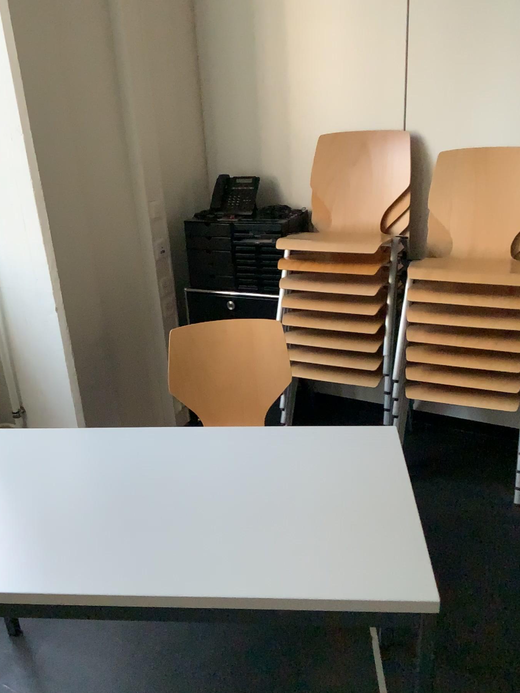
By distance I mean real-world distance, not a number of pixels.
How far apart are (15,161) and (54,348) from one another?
72cm

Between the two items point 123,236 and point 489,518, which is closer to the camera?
point 489,518

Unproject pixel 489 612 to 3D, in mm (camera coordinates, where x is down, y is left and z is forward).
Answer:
(832, -716, 1905)

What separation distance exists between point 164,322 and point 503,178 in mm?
1631

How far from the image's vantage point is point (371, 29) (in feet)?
8.24

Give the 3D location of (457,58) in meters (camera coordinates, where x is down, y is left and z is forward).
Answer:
(-1.13, -0.78, 2.39)

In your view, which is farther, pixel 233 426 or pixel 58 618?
pixel 233 426

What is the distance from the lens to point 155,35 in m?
2.60

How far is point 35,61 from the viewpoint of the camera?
213 centimetres

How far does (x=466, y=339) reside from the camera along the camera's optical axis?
223 centimetres

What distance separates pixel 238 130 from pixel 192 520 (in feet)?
7.19

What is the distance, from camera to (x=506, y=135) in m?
2.39

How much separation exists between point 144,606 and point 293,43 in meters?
2.42

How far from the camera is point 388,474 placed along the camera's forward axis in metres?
1.37

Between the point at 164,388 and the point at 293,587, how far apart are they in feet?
7.12

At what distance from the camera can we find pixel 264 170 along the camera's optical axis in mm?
2946

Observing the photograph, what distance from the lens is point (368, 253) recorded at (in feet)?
7.70

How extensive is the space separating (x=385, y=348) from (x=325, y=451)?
106cm

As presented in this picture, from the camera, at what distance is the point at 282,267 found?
2.41 metres

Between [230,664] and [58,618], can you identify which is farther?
[58,618]

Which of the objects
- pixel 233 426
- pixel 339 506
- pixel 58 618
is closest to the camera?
pixel 339 506

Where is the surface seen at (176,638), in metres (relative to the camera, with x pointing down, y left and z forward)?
(0.89, 0.26, 1.87)

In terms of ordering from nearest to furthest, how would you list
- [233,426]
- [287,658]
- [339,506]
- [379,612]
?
[379,612]
[339,506]
[287,658]
[233,426]
